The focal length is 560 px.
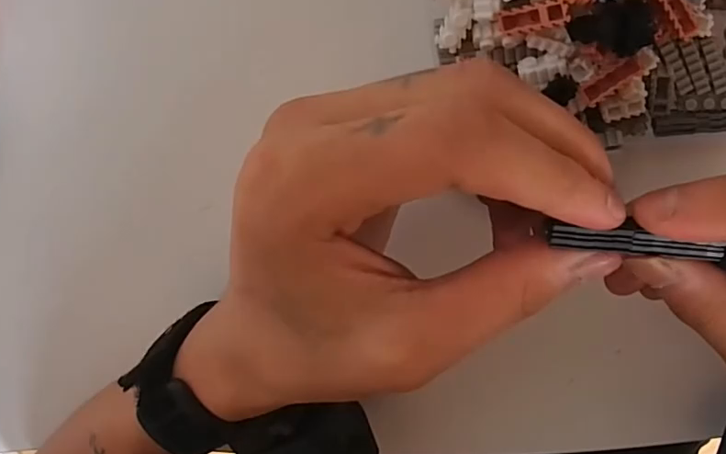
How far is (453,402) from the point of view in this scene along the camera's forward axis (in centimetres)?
22.5

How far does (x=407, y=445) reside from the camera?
0.227 metres

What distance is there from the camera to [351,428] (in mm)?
198

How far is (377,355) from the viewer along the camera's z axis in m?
0.130

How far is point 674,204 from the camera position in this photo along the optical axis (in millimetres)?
113

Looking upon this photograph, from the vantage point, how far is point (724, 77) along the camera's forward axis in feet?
0.501

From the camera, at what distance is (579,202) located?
0.370 feet
